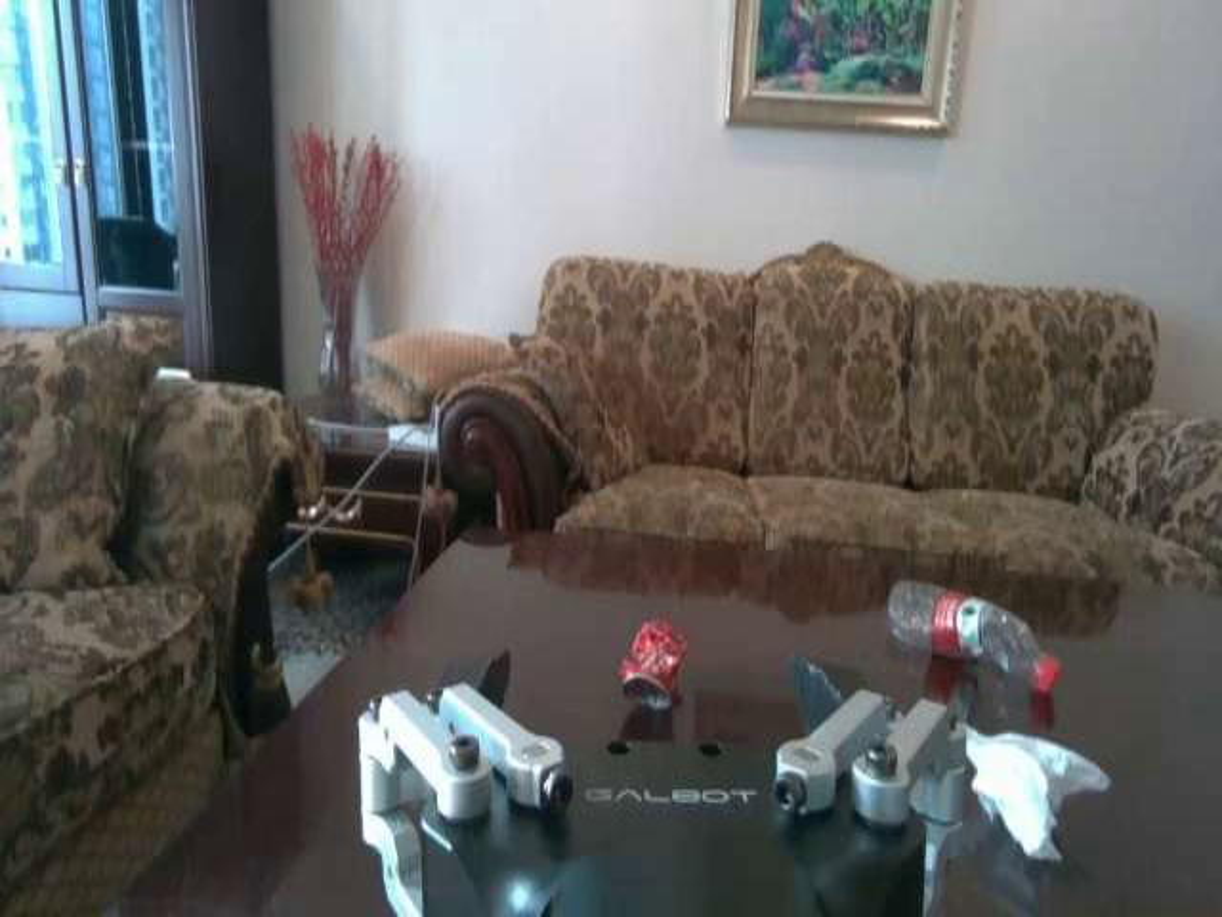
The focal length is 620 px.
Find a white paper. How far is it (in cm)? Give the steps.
Pixel: (1032, 784)
Edges: (997, 818), (1048, 742)
Size in the image = sqrt((1048 - 997)^2 + (818 - 742)^2) = 92 px
Actual size ≈ 7.5 cm
Depth = focal length * actual size / size in the image = 620 * 7.5 / 92 = 50.5 cm
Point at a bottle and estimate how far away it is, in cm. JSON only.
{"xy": [965, 627], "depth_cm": 77.5}
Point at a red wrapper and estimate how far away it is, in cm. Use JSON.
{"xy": [655, 656], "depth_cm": 66.3}
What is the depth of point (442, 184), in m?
2.499
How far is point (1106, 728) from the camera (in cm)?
65.0
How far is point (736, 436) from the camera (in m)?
2.120
